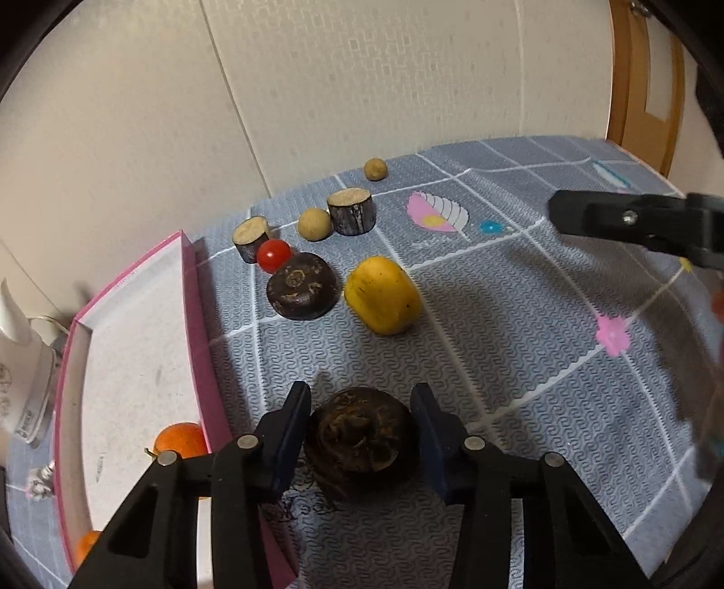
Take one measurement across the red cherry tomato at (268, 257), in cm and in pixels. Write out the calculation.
Actual size ~ 2.5 cm
Edge pixels: (259, 267), (284, 241)
Size in pixels = sqrt((284 - 259)**2 + (267 - 241)**2) = 36 px
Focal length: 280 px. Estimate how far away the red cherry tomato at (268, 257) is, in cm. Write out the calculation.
Distance from the camera = focal length * actual size / size in pixels = 280 * 2.5 / 36 = 19.4 cm
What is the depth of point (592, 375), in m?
0.11
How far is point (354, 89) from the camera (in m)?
0.23
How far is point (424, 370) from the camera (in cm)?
13.8
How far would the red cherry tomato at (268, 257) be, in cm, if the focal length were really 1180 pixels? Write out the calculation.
Distance from the camera = focal length * actual size / size in pixels = 1180 * 2.5 / 36 = 81.9 cm
